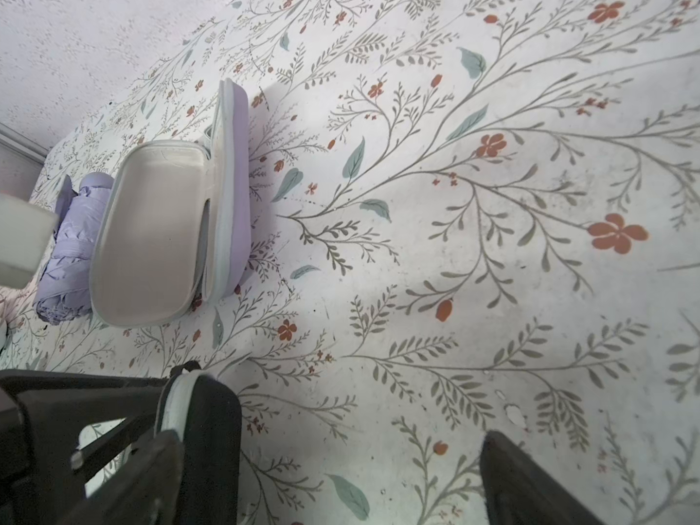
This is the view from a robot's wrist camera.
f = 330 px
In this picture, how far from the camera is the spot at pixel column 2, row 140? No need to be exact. approximately 66 cm
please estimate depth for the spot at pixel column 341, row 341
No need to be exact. approximately 20 cm
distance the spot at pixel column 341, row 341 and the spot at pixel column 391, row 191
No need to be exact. approximately 10 cm
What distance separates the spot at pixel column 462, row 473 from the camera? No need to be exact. approximately 15 cm
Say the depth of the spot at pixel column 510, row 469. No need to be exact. approximately 8 cm
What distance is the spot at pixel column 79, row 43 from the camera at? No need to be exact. approximately 53 cm
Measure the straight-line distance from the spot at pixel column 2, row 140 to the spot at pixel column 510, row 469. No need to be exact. approximately 102 cm
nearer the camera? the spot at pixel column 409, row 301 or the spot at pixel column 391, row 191 the spot at pixel column 409, row 301
